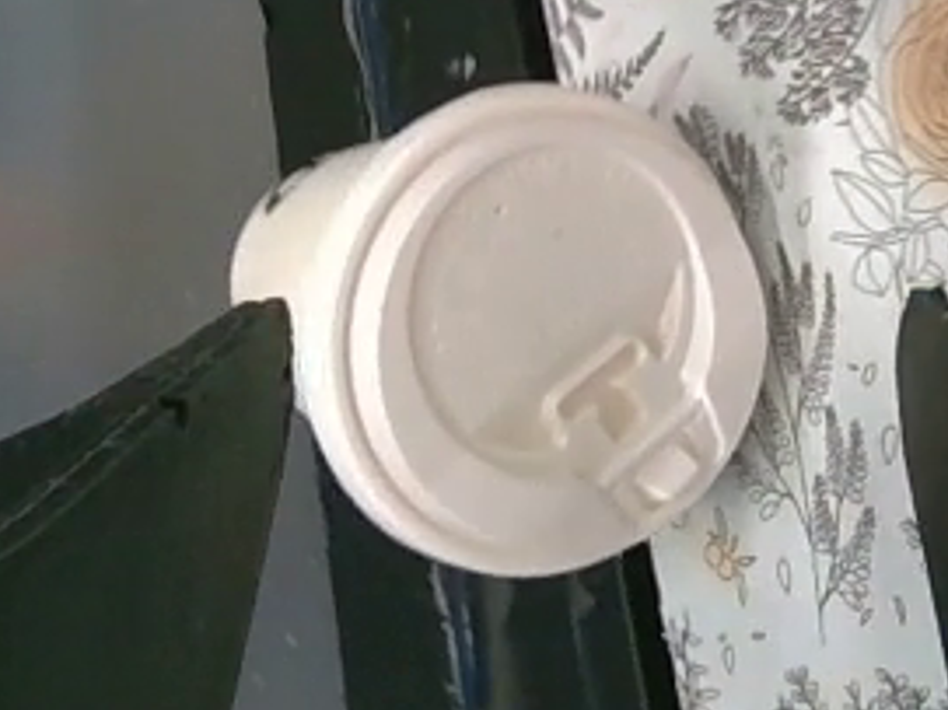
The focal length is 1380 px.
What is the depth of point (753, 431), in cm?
27.7
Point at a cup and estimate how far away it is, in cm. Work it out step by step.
Pixel: (515, 281)
Endpoints: (409, 128), (647, 536)
Size in pixels = sqrt((647 - 409)^2 + (536 - 128)^2) = 472 px
Real size ≈ 8.6 cm
Depth = focal length * real size / size in pixels = 1380 * 8.6 / 472 = 25.1 cm
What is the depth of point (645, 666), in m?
0.297
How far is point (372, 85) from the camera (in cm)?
39.5
